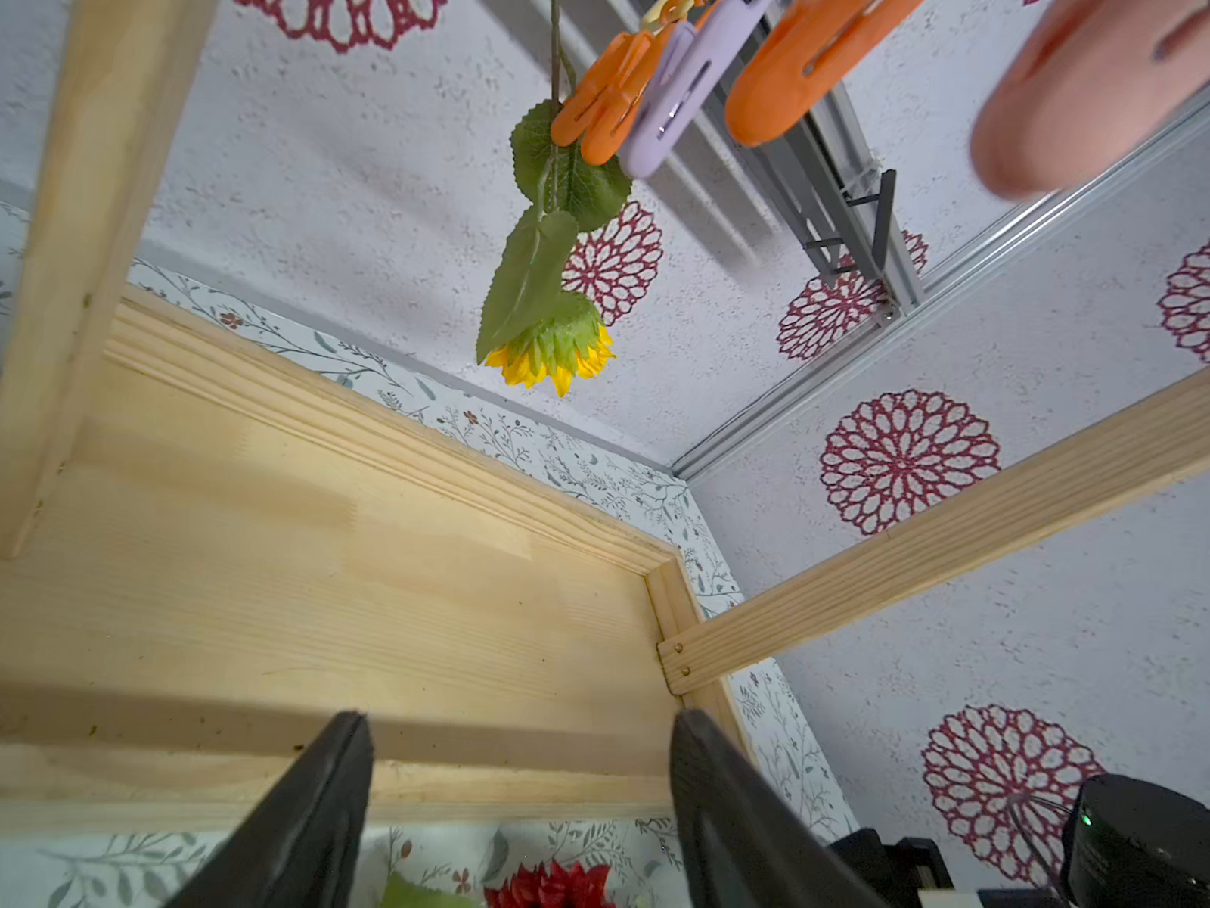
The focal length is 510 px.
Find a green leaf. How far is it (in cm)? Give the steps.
Location: (594, 191)
Edges: (514, 128), (615, 216)
Size in pixels = √((615 - 514)² + (216 - 128)²) = 134 px
True size ≈ 6.8 cm
Depth = focal length × true size / size in pixels = 510 × 6.8 / 134 = 25.9 cm
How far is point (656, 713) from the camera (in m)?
0.47
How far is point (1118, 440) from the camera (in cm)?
33.1
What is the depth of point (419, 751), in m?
0.30
